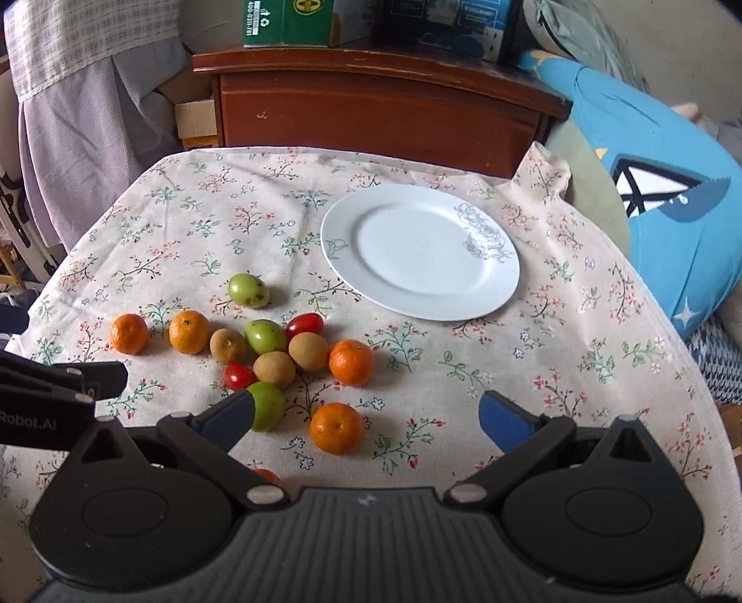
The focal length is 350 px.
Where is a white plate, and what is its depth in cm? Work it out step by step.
Position in the image: (421, 252)
Edge pixels: (322, 221), (517, 283)
Span in the image = √((517 − 322)² + (283 − 221)²) = 205 px
Physical span ≈ 20.3 cm
Distance from the camera = focal length × physical span / span in the image = 350 × 20.3 / 205 = 34.7 cm
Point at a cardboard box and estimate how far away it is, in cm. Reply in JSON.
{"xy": [271, 22], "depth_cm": 28.8}
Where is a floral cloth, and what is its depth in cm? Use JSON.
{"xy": [583, 344], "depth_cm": 28.8}
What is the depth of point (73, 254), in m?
0.292
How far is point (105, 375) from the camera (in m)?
0.127
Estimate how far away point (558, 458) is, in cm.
7.1
